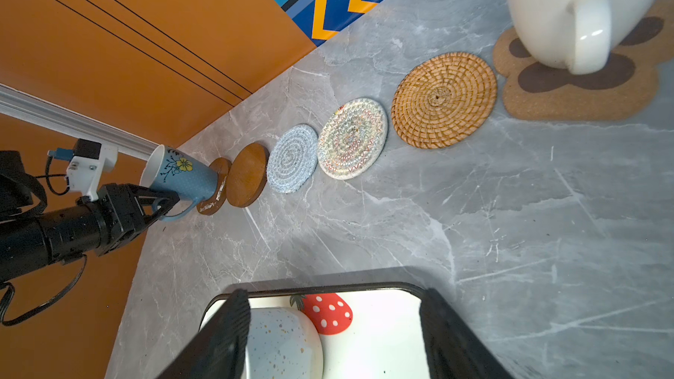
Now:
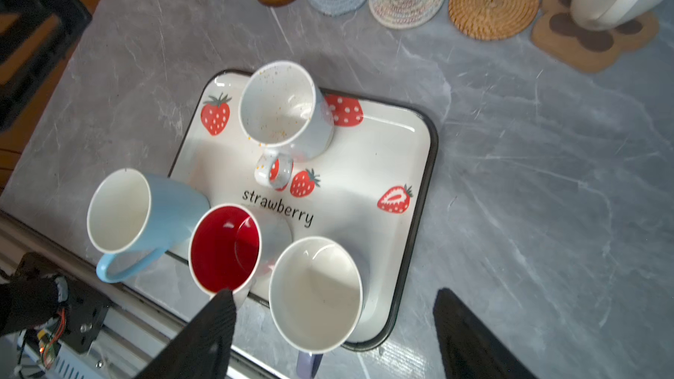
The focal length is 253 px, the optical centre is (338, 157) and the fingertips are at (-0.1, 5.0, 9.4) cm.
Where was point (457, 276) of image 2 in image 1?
out of view
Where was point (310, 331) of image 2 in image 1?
out of view
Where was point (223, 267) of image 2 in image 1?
out of view
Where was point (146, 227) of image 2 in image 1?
out of view
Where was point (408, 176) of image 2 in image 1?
out of view
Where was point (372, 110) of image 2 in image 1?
[357, 300]
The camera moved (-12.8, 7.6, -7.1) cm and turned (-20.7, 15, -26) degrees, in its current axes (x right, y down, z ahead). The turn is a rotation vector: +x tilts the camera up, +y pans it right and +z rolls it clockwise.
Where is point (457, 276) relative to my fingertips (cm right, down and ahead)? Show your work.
Same point in image 1: out of view, so can't triangulate
Depth ≈ 27.6 cm
Right of the camera ≈ 13.0 cm
Down from the camera ≈ 12.2 cm
From the fingertips = (right, down, depth) - fingertips = (13.0, 12.2, 27.6) - (-0.1, 5.0, 9.4) = (13.1, 7.2, 18.2) cm
Is that point where the fingertips would close? no
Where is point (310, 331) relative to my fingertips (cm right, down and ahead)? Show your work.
Same point in image 1: out of view, so can't triangulate
Depth ≈ 23.6 cm
Right of the camera ≈ -2.6 cm
Down from the camera ≈ 15.2 cm
From the fingertips = (right, down, depth) - fingertips = (-2.6, 15.2, 23.6) - (-0.1, 5.0, 9.4) = (-2.5, 10.2, 14.2) cm
Is that point where the fingertips would close? no
